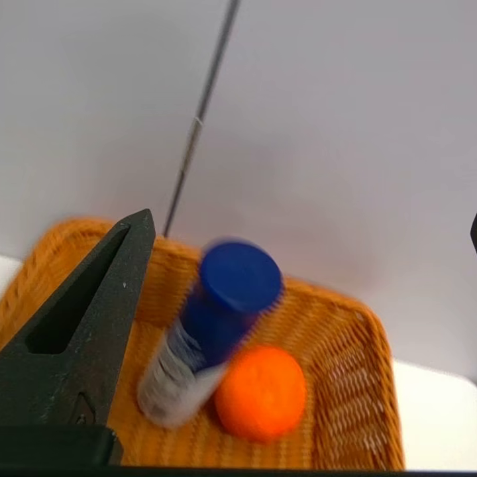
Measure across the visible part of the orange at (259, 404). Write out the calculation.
Real size ≈ 7.1 cm
Endpoints: (243, 438), (286, 351)
Size in pixels = √((286 − 243)² + (438 − 351)²) = 97 px
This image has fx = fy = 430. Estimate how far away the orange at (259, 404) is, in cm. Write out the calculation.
Depth = focal length × real size / size in pixels = 430 × 7.1 / 97 = 31.5 cm
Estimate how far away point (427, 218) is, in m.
0.34
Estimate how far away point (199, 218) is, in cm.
35.3
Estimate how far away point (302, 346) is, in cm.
42.1
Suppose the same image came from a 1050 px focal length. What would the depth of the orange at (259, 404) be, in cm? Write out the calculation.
Depth = focal length × real size / size in pixels = 1050 × 7.1 / 97 = 76.9 cm
